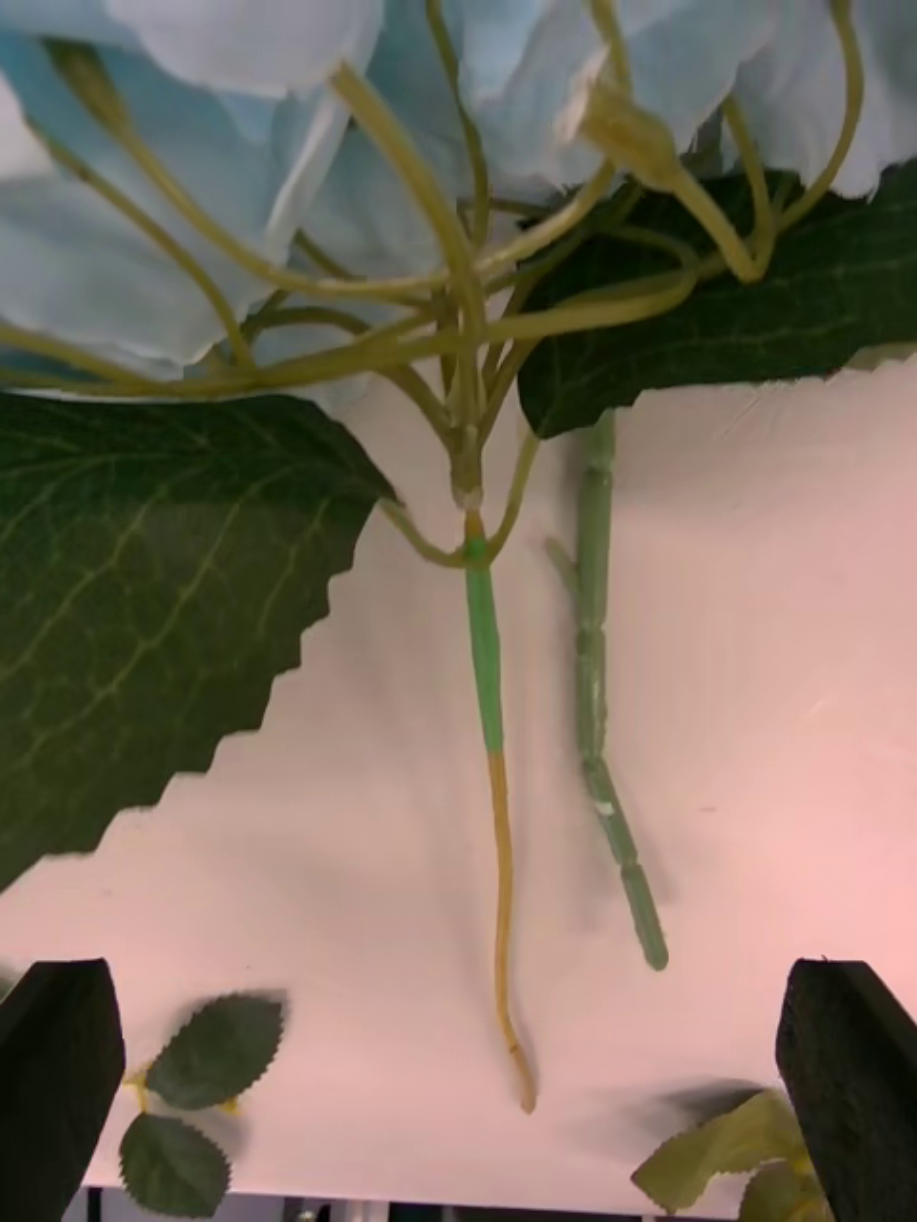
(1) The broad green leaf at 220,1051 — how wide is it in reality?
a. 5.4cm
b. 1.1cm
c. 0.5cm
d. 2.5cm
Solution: d
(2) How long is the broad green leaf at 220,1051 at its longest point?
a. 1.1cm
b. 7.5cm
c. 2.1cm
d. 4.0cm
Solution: d
